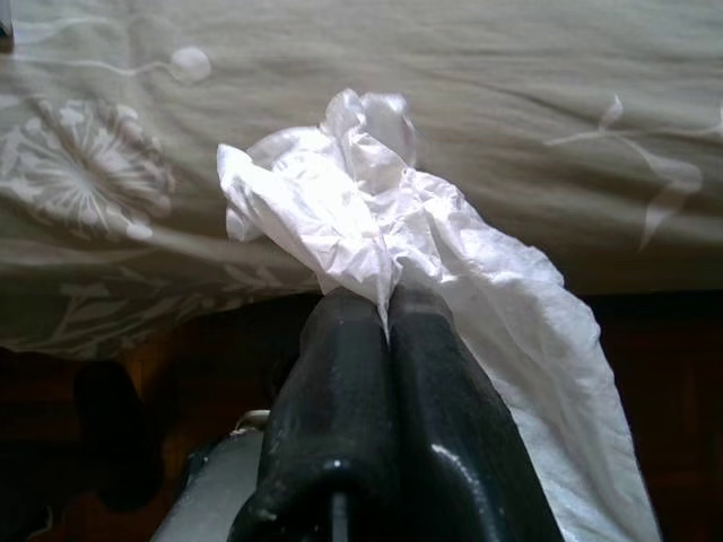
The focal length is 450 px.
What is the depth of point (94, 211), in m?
0.255
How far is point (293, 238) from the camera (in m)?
0.096
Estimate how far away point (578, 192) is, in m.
0.259
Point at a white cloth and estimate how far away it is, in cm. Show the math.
Location: (334, 191)
Endpoints: (278, 132), (634, 454)
Size in pixels = sqrt((634 - 278)^2 + (454 - 132)^2) = 480 px
Physical size: about 11.1 cm
Distance from the camera = focal length * physical size / size in pixels = 450 * 11.1 / 480 = 10.4 cm
